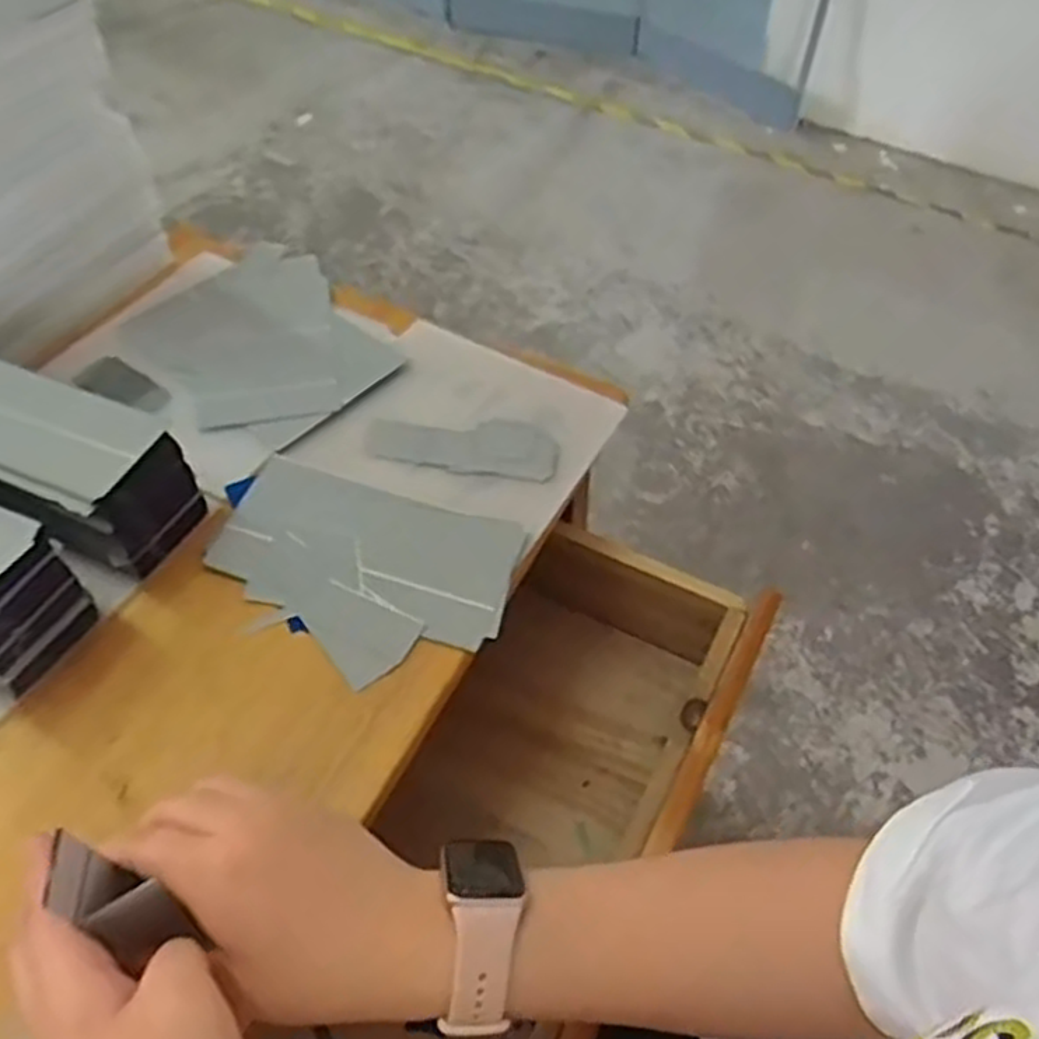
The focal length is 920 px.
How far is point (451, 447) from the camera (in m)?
0.543
